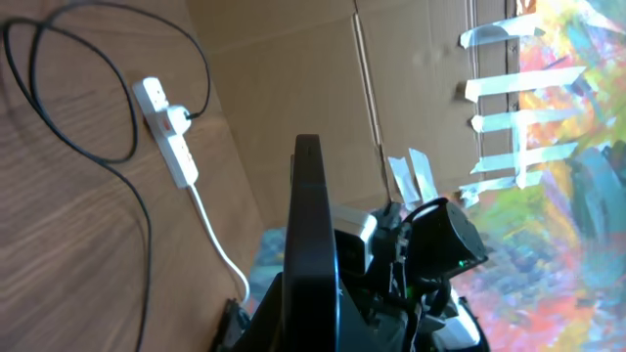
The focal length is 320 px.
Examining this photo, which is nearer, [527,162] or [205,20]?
[205,20]

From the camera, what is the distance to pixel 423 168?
1028 millimetres

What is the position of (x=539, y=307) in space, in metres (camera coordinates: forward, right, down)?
(1.236, 0.886, 0.514)

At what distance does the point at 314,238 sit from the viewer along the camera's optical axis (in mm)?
76

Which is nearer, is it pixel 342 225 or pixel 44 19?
pixel 342 225

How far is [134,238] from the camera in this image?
469 millimetres

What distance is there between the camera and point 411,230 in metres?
0.295

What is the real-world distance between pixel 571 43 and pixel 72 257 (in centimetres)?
122.0

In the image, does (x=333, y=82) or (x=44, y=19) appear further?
(x=333, y=82)

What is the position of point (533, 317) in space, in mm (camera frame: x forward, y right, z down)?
(1256, 877, 562)

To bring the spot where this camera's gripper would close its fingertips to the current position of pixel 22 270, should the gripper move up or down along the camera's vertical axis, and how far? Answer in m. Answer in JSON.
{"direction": "down", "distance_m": 0.058}

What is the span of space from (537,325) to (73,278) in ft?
5.135

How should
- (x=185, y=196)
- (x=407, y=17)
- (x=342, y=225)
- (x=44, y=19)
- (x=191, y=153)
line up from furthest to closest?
(x=407, y=17)
(x=191, y=153)
(x=185, y=196)
(x=44, y=19)
(x=342, y=225)

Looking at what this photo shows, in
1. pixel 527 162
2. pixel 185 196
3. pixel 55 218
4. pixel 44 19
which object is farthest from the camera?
pixel 527 162

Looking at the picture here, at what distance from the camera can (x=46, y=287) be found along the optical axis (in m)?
0.326

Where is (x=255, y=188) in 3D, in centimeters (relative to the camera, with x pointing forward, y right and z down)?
(106.8, -19.5, 3.9)

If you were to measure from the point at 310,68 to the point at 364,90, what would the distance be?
0.170 m

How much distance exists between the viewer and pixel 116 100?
49.7cm

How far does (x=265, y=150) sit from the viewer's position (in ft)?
3.334

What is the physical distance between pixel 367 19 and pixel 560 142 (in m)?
0.720

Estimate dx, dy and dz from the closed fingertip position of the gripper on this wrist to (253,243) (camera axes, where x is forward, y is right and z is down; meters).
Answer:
(0.865, -0.181, 0.169)

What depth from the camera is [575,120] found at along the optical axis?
37.99 inches

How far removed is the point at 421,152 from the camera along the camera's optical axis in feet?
3.306

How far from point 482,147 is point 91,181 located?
39.94 inches

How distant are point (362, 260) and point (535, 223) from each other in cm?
114.6

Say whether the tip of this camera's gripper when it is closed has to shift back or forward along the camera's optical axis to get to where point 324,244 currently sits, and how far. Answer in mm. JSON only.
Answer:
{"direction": "back", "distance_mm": 21}

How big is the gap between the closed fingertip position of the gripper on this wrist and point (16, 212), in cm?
36.8
